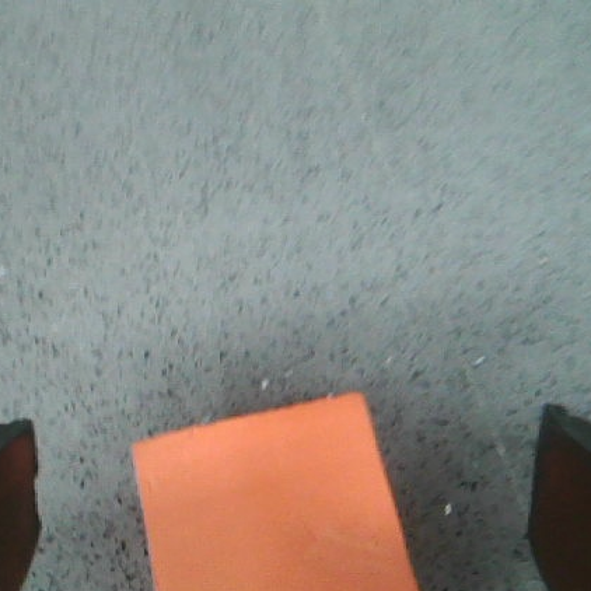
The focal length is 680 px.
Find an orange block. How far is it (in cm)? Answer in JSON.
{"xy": [283, 570], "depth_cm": 15.6}
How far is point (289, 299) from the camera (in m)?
0.254
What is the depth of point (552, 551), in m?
0.093
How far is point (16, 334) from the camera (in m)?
0.243
